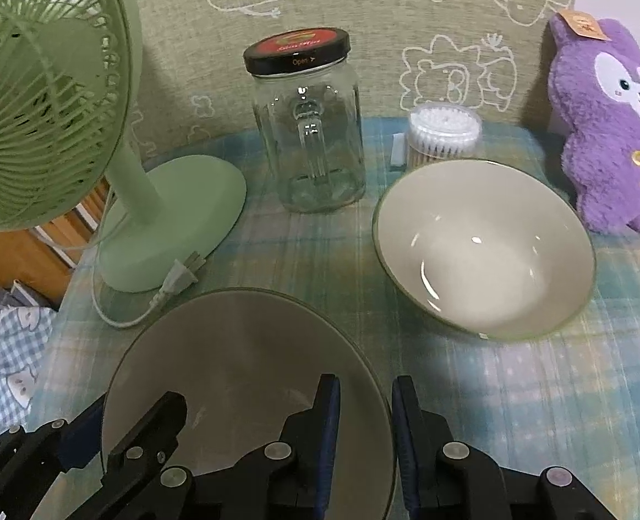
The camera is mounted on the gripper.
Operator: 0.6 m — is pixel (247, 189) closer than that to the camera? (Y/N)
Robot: Y
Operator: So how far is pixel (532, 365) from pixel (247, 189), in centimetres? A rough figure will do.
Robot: approx. 28 cm
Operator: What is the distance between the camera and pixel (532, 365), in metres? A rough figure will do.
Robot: approx. 0.17 m
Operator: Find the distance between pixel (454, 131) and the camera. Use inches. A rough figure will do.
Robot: approx. 8 in
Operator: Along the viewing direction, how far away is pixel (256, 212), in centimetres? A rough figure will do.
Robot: approx. 30 cm
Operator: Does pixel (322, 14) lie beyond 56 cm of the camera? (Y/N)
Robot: N
